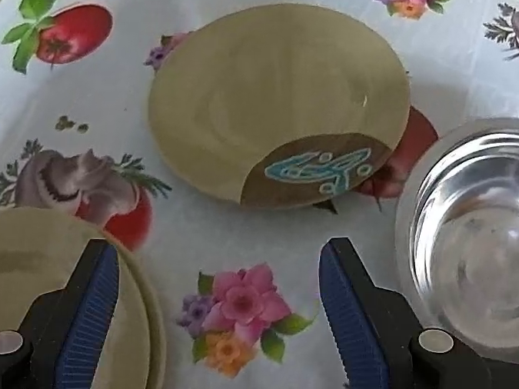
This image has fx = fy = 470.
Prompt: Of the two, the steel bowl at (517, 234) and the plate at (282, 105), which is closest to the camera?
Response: That's the steel bowl.

